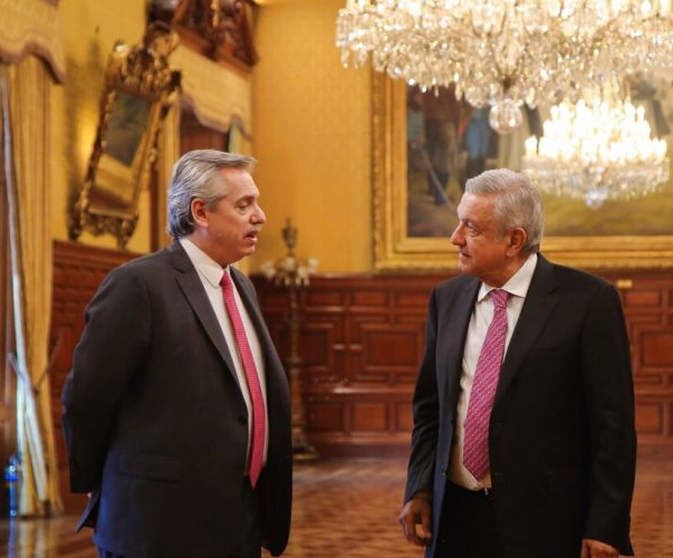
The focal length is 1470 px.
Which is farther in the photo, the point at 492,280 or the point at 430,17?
the point at 430,17

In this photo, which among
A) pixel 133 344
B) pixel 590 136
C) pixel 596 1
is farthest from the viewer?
pixel 590 136

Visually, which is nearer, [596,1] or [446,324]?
[446,324]

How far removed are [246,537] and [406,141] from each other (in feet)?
38.9

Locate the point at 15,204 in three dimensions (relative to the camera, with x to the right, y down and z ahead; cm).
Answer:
(-214, -49, 981)

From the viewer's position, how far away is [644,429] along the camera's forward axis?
14875 millimetres

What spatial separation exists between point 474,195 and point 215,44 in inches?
407

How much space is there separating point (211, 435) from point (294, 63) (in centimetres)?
1230

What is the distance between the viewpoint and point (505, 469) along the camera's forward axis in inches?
137

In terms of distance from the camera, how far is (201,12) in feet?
43.5

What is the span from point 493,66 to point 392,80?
17.3ft

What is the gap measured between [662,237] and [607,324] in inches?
455

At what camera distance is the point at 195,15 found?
13176mm

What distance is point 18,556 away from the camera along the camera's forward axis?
819cm

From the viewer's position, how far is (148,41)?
11805mm

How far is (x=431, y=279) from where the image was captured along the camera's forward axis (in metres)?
15.1

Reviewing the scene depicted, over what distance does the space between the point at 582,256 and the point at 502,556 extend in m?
11.6

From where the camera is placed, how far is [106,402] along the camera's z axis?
11.1ft

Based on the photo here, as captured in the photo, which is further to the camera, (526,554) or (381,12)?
(381,12)

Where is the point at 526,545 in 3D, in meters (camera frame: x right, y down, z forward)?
(0.45, 0.63, 3.46)

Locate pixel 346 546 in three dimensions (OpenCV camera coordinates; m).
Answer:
(0.06, 1.58, 8.70)

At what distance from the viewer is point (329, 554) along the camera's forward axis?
8379 mm

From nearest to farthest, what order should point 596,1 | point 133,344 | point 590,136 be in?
point 133,344 < point 596,1 < point 590,136
